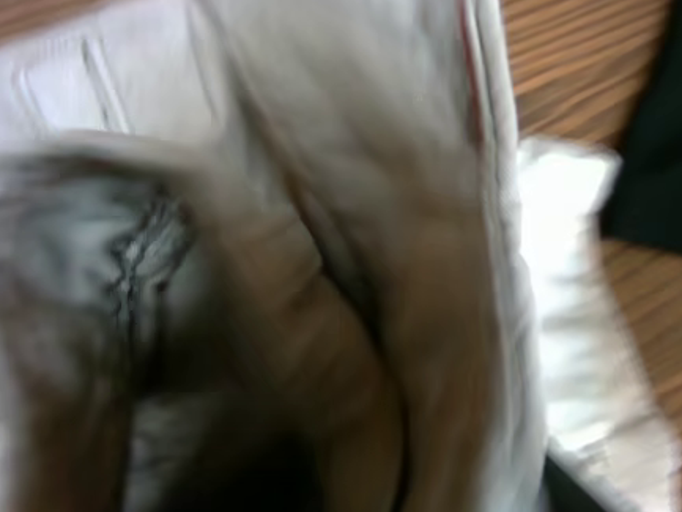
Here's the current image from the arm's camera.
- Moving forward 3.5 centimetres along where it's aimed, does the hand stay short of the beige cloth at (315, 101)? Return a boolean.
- True
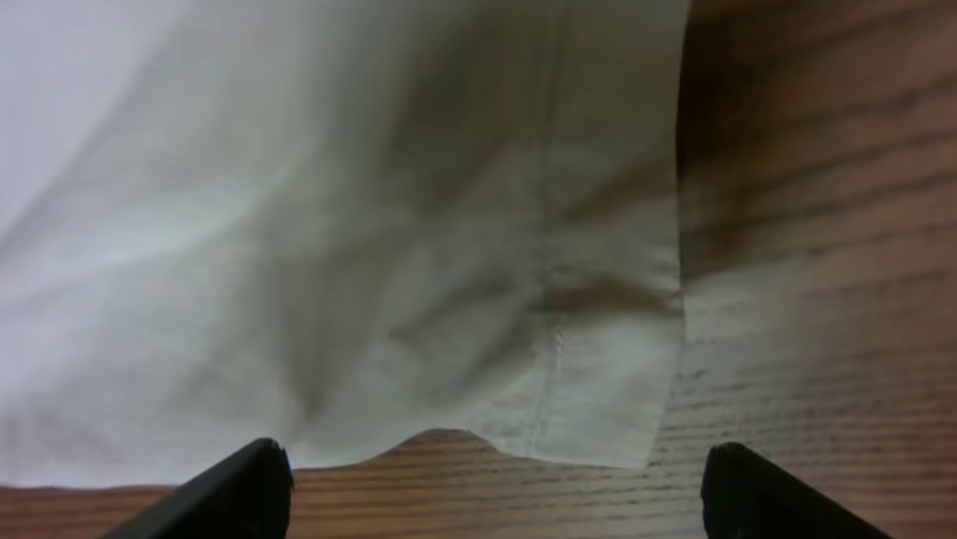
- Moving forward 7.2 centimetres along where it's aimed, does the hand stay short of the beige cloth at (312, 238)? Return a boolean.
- False
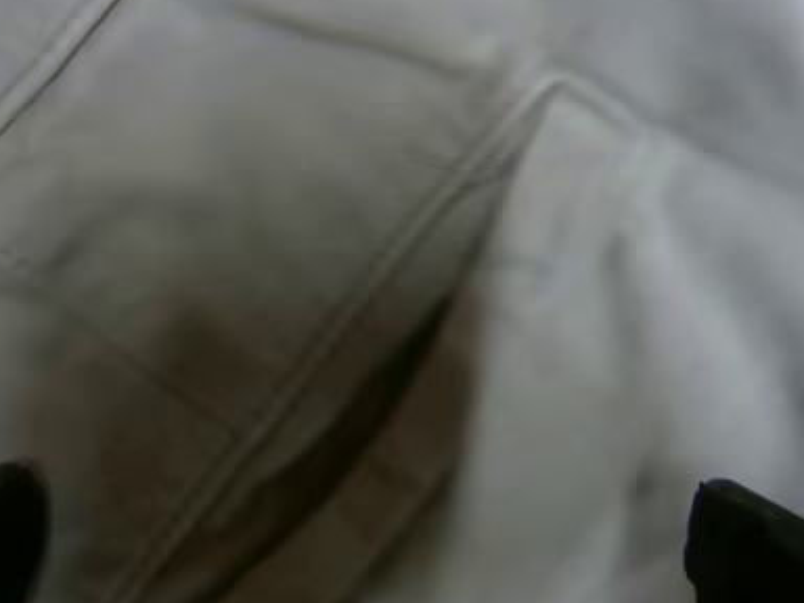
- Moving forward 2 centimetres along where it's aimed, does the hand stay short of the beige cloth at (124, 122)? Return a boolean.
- True
